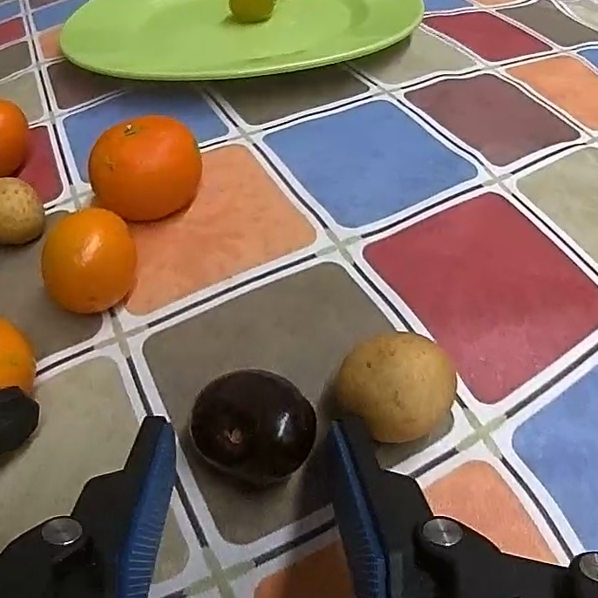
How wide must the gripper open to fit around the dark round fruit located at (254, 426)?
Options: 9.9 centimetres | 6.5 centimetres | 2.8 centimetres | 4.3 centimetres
2.8 centimetres
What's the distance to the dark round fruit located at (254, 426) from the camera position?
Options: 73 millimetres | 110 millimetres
110 millimetres
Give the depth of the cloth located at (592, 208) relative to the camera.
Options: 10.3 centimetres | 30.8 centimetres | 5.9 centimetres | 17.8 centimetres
17.8 centimetres
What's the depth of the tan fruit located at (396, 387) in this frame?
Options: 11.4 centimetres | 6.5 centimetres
11.4 centimetres
